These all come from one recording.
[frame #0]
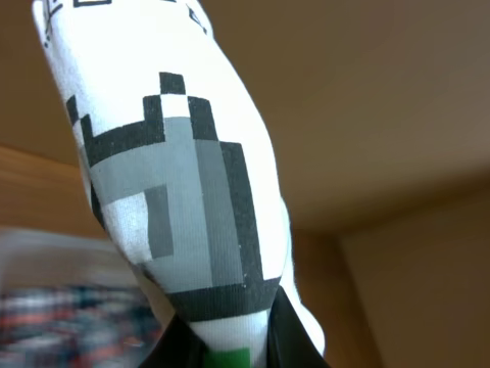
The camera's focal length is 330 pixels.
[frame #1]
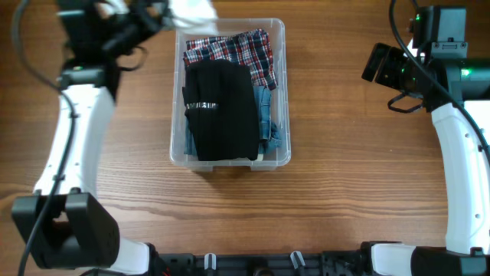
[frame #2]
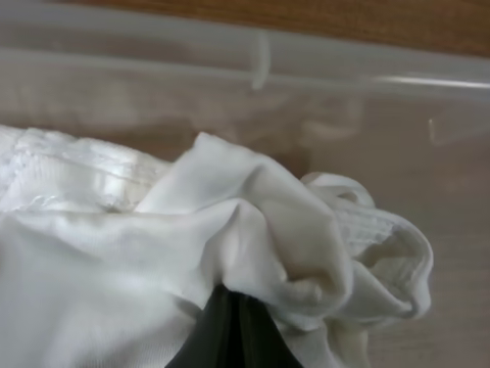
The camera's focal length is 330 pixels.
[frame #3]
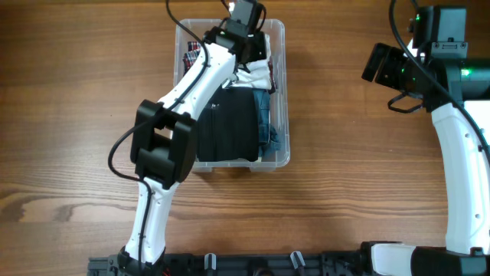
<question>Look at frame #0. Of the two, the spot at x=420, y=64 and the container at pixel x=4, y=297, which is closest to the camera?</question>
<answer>the container at pixel x=4, y=297</answer>
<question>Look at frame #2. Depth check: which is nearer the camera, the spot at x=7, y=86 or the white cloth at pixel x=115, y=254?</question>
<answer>the white cloth at pixel x=115, y=254</answer>
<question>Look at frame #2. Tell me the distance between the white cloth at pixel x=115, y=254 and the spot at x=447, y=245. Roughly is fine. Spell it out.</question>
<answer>eight inches</answer>
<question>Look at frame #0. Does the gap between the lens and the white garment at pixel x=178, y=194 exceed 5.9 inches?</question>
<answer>no</answer>
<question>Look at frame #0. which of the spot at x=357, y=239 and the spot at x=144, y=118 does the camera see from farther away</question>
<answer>the spot at x=357, y=239</answer>
